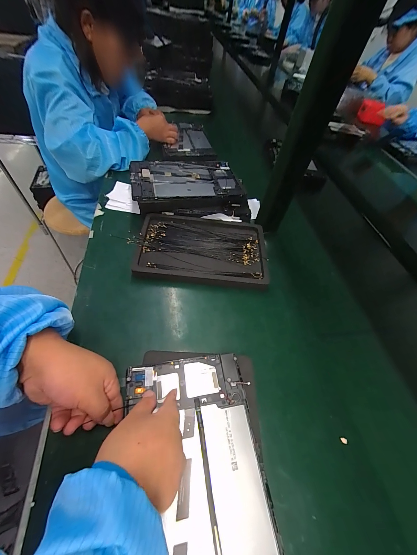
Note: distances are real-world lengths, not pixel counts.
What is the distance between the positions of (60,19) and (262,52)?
1.182 m

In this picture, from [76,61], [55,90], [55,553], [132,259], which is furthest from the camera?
[76,61]

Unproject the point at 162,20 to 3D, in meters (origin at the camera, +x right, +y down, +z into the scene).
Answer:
(-0.145, -0.819, 0.703)

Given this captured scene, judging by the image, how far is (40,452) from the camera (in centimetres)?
24.6

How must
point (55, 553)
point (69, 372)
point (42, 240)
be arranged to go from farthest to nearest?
point (42, 240), point (69, 372), point (55, 553)

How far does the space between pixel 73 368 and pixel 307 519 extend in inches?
11.73

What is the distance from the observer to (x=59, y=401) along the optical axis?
220 millimetres

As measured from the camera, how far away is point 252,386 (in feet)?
0.999

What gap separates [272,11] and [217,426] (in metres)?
2.297

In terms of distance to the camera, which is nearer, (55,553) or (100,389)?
(55,553)

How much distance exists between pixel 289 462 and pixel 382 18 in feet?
5.403

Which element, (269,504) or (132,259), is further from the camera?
(132,259)

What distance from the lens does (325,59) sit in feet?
0.873

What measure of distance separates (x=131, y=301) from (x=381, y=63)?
1668mm

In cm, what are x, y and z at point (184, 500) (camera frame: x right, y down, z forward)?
(-2.5, 22.9, 22.7)

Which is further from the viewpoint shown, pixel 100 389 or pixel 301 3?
pixel 301 3

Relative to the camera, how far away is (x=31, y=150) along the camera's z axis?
1.579 meters

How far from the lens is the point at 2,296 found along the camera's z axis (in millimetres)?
209

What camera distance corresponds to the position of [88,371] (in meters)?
0.237

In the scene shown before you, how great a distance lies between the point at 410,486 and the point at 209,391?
0.286 m

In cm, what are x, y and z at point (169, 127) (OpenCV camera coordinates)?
(-11.2, -42.9, 63.2)

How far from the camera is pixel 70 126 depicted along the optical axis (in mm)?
511

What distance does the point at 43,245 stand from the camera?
4.538 ft
